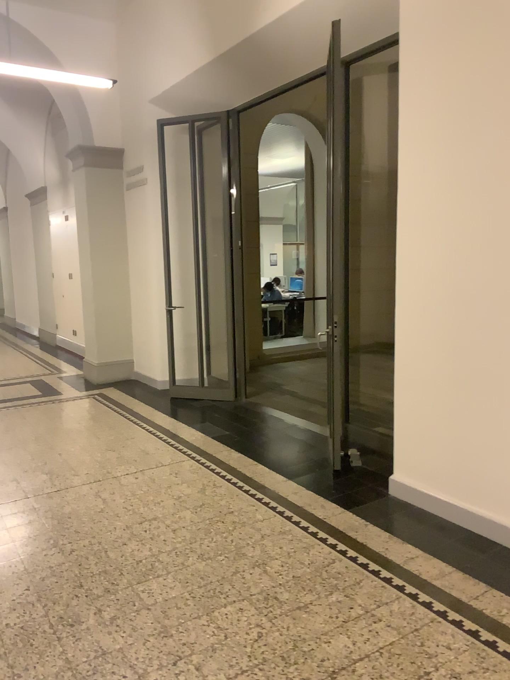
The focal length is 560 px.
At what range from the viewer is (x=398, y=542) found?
10.1 ft

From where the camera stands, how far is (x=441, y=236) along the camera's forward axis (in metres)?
3.26

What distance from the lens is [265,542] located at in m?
3.11

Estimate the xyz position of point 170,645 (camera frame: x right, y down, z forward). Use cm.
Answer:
(-34, 127, 229)

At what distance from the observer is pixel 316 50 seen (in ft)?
14.9

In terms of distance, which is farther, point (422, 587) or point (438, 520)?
point (438, 520)

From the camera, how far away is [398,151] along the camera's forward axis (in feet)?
11.2

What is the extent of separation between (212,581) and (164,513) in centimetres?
84

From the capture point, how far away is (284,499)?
3.64 meters

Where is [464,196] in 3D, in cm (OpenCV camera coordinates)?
(115, -74, 308)

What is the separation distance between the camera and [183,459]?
4.41 m

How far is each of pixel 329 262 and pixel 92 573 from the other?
305 centimetres

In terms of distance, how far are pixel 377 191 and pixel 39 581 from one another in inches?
151

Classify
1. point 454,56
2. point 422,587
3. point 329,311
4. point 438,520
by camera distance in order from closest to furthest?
point 422,587 → point 454,56 → point 438,520 → point 329,311

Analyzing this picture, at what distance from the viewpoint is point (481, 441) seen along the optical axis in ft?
10.3

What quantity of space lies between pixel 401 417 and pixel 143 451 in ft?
6.97

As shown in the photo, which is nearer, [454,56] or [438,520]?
[454,56]

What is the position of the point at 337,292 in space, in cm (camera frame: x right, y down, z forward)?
(70, -34, 476)

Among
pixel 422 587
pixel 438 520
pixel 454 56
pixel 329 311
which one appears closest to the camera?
pixel 422 587

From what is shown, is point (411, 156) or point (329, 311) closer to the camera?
point (411, 156)

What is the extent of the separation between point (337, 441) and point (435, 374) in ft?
5.12

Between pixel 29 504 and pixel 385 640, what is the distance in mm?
2405

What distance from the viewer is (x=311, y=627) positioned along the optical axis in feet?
7.84
